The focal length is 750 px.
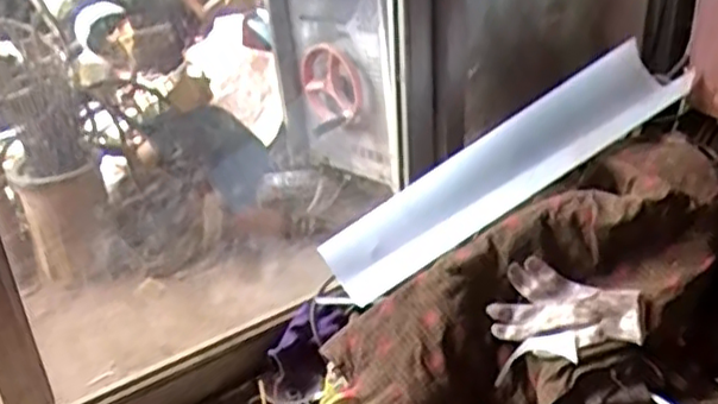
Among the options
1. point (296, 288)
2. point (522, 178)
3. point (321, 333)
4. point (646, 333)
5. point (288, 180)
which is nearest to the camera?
point (646, 333)

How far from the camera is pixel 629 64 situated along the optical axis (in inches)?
50.11

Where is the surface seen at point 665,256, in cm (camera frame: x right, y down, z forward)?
(41.7, 7.4, 102.6)

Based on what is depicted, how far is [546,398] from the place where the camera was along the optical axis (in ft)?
3.12

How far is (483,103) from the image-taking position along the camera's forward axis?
4.534 feet

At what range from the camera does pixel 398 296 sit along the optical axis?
103.1 cm

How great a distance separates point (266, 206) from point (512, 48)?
0.70 m

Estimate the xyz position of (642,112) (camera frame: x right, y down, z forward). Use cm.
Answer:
(44.1, -14.0, 117.2)

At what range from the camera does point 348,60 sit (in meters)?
1.50

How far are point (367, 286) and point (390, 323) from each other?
0.13 metres

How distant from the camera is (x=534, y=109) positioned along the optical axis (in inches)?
49.04

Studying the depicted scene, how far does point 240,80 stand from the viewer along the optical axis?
1.83m

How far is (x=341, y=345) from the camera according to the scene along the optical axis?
3.292ft

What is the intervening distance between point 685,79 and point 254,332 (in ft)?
2.65

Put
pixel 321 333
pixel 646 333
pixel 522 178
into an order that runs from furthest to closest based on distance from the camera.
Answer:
pixel 321 333
pixel 522 178
pixel 646 333

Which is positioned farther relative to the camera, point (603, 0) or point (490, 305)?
point (603, 0)

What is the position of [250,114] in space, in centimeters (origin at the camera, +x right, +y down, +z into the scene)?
(-27.0, -21.7, 187.1)

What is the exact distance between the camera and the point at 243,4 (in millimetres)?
2799

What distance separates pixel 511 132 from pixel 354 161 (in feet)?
1.50

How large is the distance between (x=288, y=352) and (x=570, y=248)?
490mm

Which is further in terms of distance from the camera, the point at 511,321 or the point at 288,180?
the point at 288,180

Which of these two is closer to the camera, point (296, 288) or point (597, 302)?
point (597, 302)

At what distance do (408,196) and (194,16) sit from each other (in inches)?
71.56
